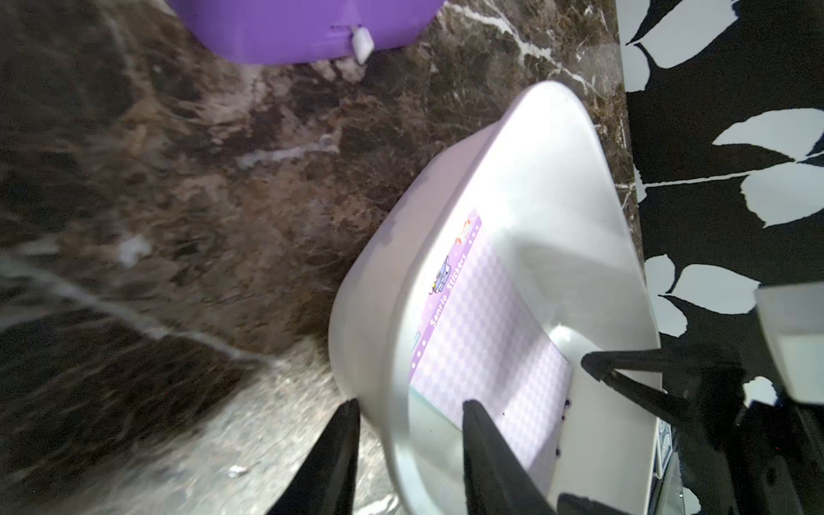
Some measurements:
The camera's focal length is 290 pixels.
> Sideways distance, fingertips to the long pastel gradient sticker sheet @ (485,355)? A rough figure will do.
0.05 m to the right
> Robot, how far forward along the gripper's axis is the long pastel gradient sticker sheet from your fingertips? A rough figure will do.
~0.07 m
